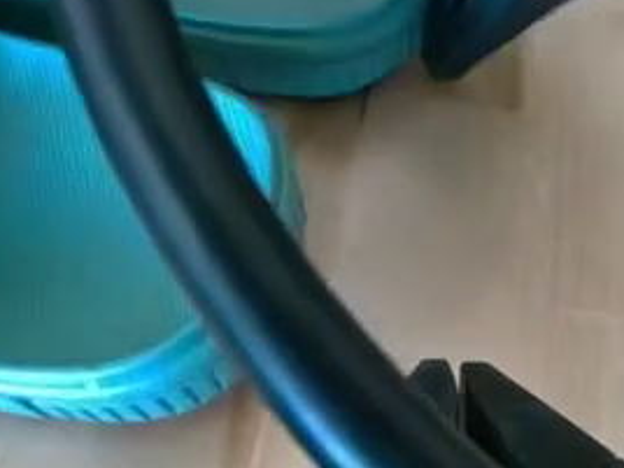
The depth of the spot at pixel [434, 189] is 20.0 cm.
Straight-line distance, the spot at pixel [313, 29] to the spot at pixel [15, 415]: 11.6 cm.
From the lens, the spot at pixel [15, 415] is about 17.4 cm away.
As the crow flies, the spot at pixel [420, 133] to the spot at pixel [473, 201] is 2.6 cm.
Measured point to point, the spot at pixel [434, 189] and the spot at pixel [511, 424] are 12.5 cm apart.
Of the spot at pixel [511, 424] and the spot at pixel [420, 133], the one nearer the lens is the spot at pixel [511, 424].
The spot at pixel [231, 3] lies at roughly 20.1 cm from the camera.
